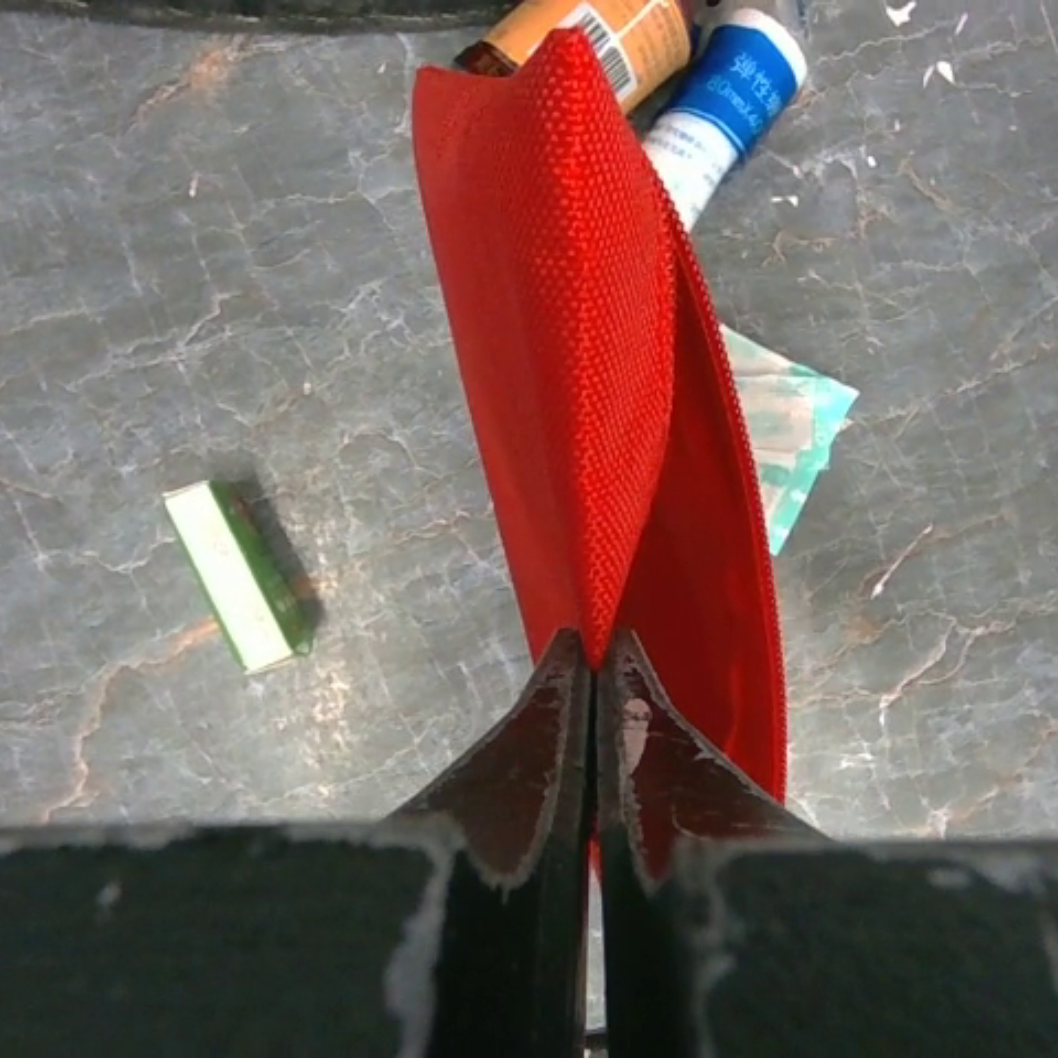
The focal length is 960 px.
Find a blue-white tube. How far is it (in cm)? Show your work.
Position in the image: (746, 78)
Edge pixels: (684, 85), (757, 142)
Apparent span = √((757 - 684)² + (142 - 85)²) = 93 px
Real span ≈ 2.8 cm
Depth = focal length × real span / apparent span = 960 × 2.8 / 93 = 28.9 cm
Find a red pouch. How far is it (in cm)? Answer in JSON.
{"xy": [576, 296], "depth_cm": 10.4}
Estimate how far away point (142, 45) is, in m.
0.30
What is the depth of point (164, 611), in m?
0.31
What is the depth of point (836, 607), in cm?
33.8
